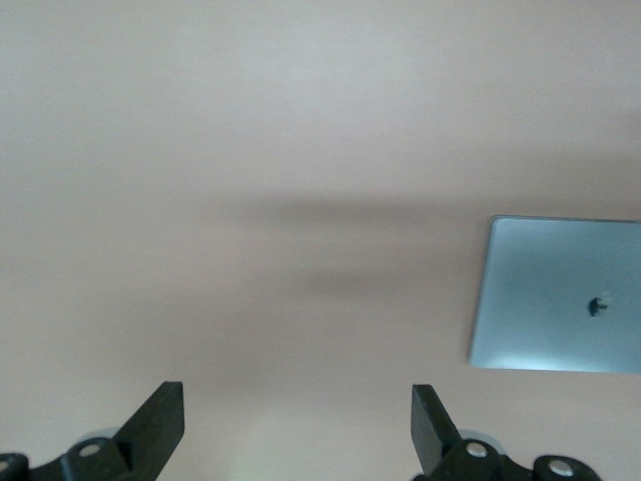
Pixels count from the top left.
Q1. Report the depth value at the spot at (277, 447). I need it in centimetres. Reply in plain English.
A1. Along the camera's viewing axis, the spot at (277, 447) is 57.6cm out.

Q2. the camera and the spot at (507, 50) less than 60cm apart? Write 1 for yes and 0 for no.
A2. 1

Q3. How far away does the spot at (5, 133) sit from the point where this was shot (centimetres)? Reply in plain English.
A3. In camera coordinates, the spot at (5, 133) has a depth of 45.2cm.

Q4. Where along the depth axis is the spot at (407, 216), counting from the camera (centimetres)? Reply in plain English.
A4. The z-distance from the camera to the spot at (407, 216) is 47.4cm.

